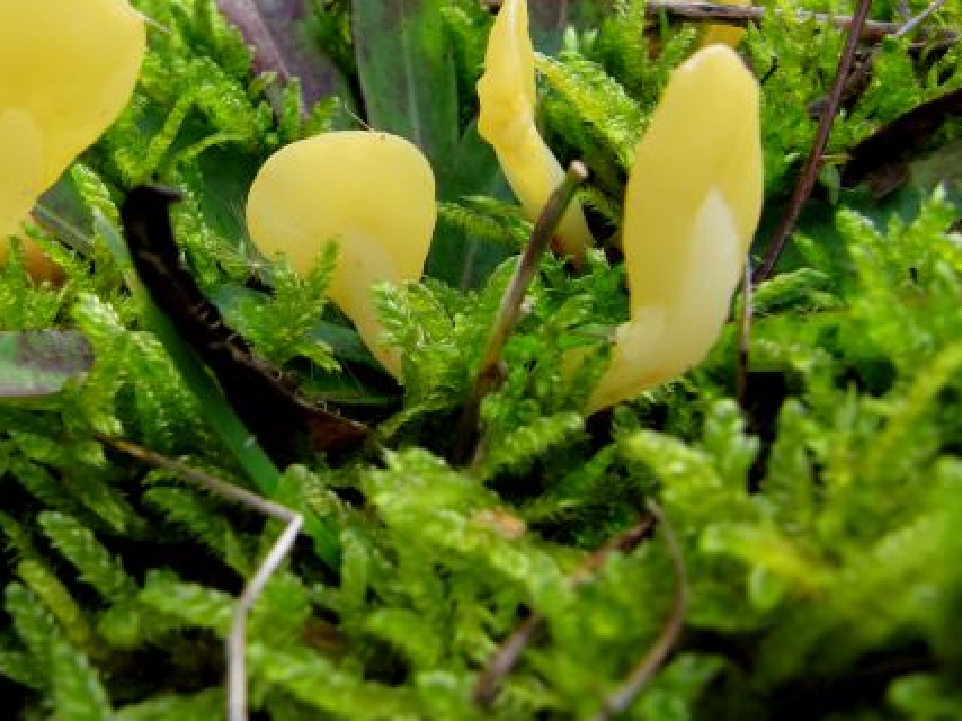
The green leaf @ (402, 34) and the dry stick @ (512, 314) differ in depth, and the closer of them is the dry stick.
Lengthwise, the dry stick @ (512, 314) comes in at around 0.027 m.
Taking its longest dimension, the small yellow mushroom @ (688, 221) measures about 0.029 m.
